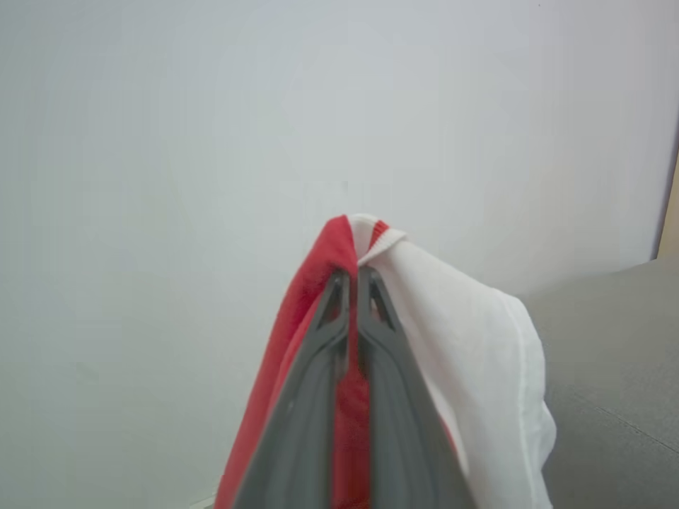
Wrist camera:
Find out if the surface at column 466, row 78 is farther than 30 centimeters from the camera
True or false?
True

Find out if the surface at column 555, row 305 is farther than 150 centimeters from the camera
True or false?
False

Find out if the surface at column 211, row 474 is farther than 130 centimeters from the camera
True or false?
False

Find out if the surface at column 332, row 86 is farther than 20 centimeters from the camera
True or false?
True

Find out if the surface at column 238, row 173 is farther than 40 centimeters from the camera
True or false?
True

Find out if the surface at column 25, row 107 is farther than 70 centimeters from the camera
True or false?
False

